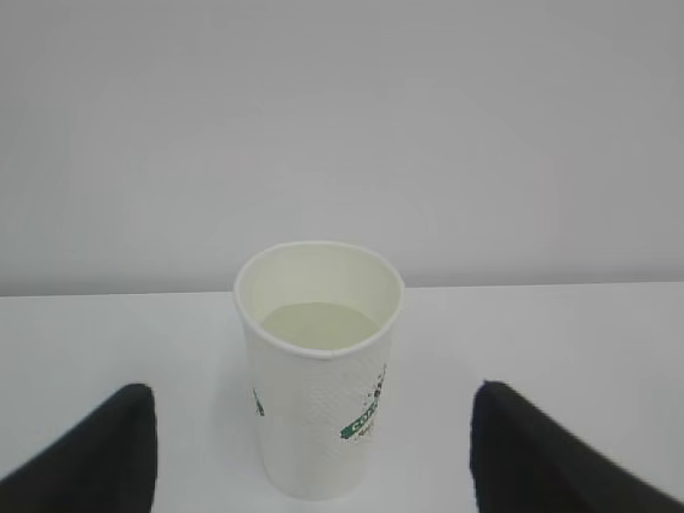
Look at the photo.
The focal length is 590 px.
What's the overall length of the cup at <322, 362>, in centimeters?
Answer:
13.1 cm.
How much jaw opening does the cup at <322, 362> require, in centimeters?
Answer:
6.4 cm.
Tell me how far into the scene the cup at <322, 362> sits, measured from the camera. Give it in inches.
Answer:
9.4 in.
